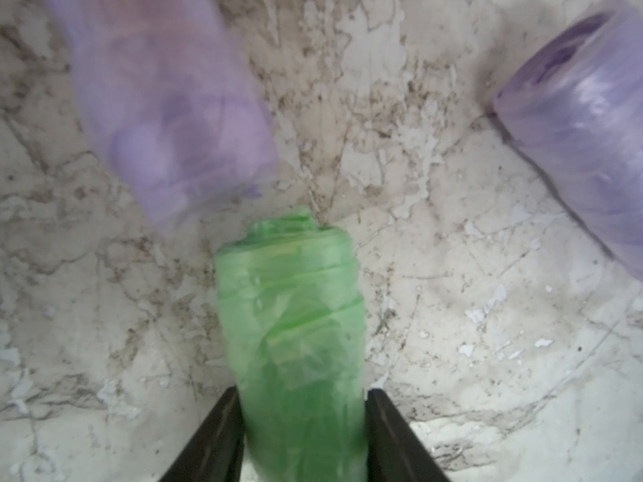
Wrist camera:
[INFO] depth at pixel [167, 244]: 3 inches.
[INFO] pixel [18, 96] distance to camera: 3 inches.
[INFO] distance from pixel [338, 179] to pixel [437, 354]: 3 inches.
